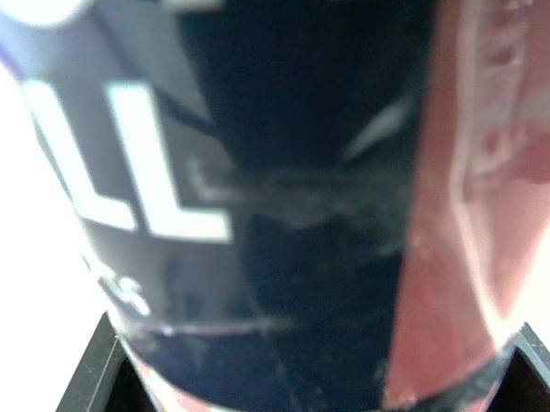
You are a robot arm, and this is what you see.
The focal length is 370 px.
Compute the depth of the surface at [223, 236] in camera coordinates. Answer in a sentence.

The photo places the surface at [223, 236] at a depth of 1.7 in.

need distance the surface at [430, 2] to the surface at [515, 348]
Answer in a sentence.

The vector from the surface at [430, 2] to the surface at [515, 348] has a length of 2.4 in.

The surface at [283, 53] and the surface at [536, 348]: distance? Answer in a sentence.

The actual distance between the surface at [283, 53] and the surface at [536, 348] is close to 2.7 in.

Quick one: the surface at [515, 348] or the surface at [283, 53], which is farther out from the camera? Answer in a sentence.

Between the surface at [283, 53] and the surface at [515, 348], the one lying at greater depth is the surface at [515, 348].

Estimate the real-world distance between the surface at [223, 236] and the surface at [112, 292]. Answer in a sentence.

The straight-line distance between the surface at [223, 236] and the surface at [112, 292] is 1.0 in.

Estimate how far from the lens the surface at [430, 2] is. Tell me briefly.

The surface at [430, 2] is at a depth of 1.3 in.

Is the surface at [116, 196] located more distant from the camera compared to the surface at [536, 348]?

no

